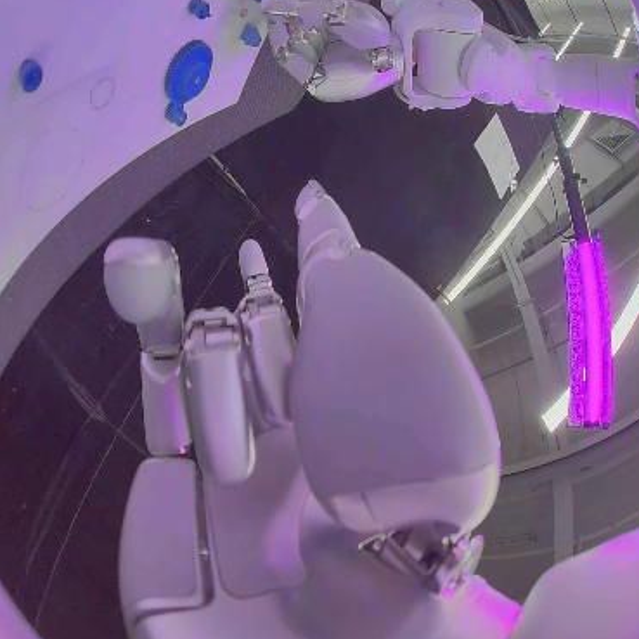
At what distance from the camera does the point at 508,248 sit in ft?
7.085

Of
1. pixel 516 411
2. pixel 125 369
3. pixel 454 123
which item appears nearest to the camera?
pixel 125 369

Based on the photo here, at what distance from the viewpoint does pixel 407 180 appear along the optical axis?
3.101 ft

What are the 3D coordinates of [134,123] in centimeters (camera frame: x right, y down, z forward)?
(-18.6, -14.8, 15.3)

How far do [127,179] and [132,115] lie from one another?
81 mm

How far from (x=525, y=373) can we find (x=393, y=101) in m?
2.733

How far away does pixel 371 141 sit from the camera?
0.879 m

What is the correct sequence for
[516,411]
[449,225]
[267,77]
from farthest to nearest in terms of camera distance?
[516,411] → [449,225] → [267,77]

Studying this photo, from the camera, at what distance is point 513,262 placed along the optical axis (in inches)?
81.56

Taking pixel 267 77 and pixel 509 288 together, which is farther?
pixel 509 288

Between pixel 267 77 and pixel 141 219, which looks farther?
pixel 141 219

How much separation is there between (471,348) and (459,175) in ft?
7.578

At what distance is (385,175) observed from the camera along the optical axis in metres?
0.942

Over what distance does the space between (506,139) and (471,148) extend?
0.786ft

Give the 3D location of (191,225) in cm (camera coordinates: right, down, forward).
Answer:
(-49.8, -27.8, 79.2)

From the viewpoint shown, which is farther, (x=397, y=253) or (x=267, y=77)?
(x=397, y=253)

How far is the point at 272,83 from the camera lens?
1.238 feet

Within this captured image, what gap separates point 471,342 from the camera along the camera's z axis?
8.708 feet

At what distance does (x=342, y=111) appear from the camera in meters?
0.828

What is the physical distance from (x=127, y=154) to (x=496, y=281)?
3433mm

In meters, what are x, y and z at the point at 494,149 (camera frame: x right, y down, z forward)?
(0.880, -0.651, 0.835)

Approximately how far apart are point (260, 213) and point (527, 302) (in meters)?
2.548

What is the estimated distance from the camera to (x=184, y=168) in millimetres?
325
